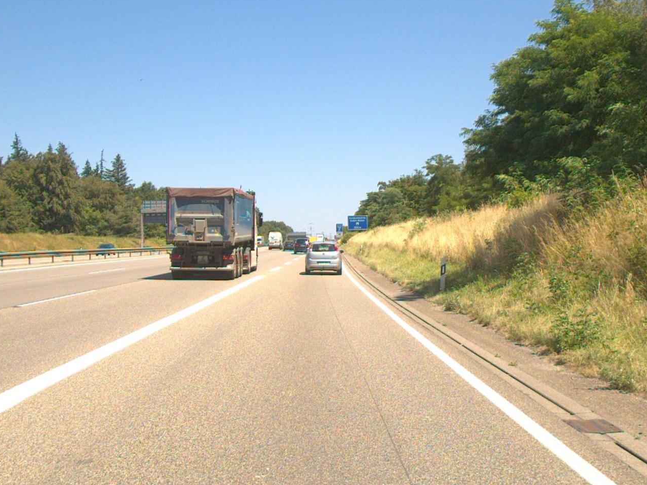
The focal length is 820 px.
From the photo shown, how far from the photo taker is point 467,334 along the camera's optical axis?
13669 mm

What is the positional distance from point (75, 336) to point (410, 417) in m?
7.02

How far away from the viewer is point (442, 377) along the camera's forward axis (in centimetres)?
931

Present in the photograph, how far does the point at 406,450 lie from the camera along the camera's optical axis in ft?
20.1

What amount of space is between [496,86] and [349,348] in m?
36.7

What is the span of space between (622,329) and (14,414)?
794 centimetres

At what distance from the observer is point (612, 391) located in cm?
838

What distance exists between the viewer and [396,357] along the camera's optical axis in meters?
10.9

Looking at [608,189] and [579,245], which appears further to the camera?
[608,189]

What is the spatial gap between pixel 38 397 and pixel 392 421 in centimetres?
342

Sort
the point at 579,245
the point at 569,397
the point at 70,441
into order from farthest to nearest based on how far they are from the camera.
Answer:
the point at 579,245 > the point at 569,397 > the point at 70,441

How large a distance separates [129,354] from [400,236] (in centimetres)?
4584

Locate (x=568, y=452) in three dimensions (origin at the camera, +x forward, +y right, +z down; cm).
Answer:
(602, 179, 146)

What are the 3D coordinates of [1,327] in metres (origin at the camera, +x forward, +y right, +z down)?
(13.82, -5.41, 1.37)

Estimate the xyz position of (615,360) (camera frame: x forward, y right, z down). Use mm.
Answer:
(9640, 3412, 1312)

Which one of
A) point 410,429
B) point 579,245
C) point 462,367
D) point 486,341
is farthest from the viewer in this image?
point 579,245

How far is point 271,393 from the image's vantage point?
8302mm

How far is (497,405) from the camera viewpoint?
7.63 metres

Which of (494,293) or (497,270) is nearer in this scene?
(494,293)

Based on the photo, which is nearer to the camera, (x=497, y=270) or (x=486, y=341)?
(x=486, y=341)

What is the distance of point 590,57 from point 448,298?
2294 centimetres

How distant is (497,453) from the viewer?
6.00 meters

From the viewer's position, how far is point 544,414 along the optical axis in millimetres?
7413
